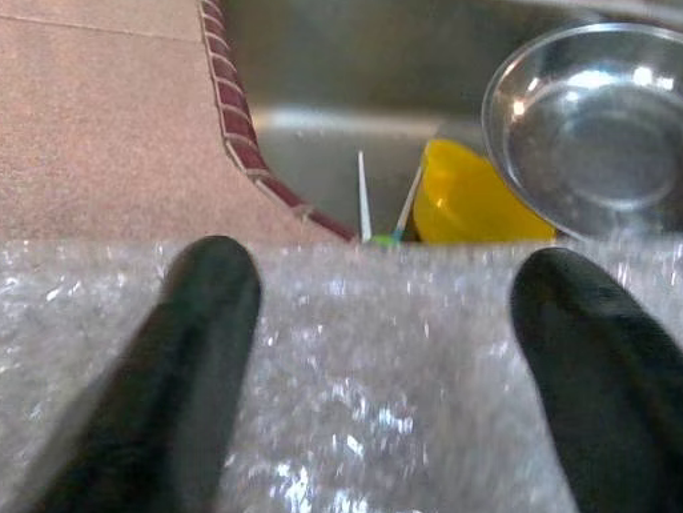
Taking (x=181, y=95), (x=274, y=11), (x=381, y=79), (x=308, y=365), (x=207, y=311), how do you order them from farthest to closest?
(x=381, y=79) > (x=274, y=11) > (x=181, y=95) > (x=308, y=365) > (x=207, y=311)

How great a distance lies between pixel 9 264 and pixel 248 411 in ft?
0.20

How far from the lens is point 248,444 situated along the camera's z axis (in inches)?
3.78

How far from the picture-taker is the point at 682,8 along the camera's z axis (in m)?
0.49

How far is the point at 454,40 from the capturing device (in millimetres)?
462

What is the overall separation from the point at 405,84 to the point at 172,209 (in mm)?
369

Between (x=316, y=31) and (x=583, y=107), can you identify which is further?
(x=316, y=31)

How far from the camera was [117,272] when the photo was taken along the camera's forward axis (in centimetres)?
11.5

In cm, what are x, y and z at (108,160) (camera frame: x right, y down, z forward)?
(-7.2, -3.0, 16.6)

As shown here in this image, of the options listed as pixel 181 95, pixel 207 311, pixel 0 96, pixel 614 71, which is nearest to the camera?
pixel 207 311

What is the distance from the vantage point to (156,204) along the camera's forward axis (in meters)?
0.16

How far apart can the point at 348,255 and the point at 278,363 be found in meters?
0.04

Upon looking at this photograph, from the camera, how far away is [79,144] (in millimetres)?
168

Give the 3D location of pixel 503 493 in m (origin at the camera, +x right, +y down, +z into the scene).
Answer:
(0.032, 0.047, 0.104)

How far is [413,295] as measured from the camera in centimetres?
12.9

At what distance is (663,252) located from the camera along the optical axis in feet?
0.54

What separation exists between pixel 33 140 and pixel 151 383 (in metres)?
0.13

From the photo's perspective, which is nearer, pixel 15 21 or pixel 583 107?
pixel 15 21

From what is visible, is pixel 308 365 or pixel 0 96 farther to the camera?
pixel 0 96

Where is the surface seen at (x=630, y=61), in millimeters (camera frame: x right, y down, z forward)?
(173, -116, 316)

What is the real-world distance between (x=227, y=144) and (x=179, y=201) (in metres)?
0.04

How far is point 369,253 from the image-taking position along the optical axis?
5.35 inches

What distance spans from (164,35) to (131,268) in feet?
0.51
